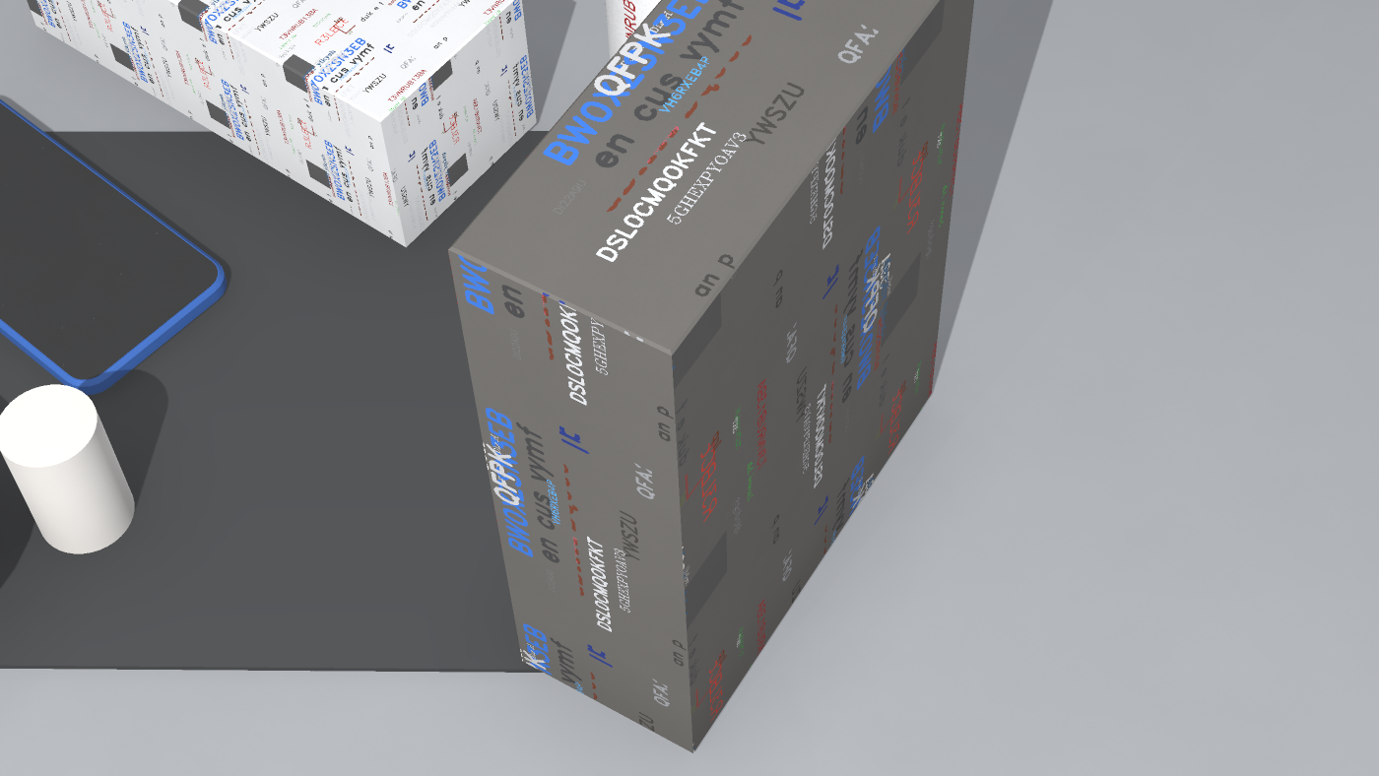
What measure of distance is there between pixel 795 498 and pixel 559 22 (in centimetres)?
29.4

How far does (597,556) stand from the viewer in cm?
62.9

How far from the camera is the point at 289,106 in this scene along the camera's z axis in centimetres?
80.0

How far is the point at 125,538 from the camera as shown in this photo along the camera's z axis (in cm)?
75.0

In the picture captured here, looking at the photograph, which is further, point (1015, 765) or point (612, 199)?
point (1015, 765)

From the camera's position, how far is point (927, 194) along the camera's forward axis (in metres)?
0.662

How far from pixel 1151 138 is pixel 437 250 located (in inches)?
10.85

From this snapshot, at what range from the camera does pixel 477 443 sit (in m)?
0.769

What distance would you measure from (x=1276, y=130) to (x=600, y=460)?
380 millimetres

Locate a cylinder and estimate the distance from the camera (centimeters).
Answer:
(66, 469), 70.8 centimeters

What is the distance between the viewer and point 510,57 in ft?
2.674

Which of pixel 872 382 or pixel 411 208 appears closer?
pixel 872 382

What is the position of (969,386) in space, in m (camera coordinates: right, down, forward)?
(0.099, -0.001, 0.780)

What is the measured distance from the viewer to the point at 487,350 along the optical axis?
57.3cm

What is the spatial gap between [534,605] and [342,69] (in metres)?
0.218

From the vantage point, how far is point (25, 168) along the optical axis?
0.838 meters

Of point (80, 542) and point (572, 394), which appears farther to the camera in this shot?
point (80, 542)

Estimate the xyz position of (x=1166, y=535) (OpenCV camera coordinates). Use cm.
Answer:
(16.1, 5.0, 74.2)
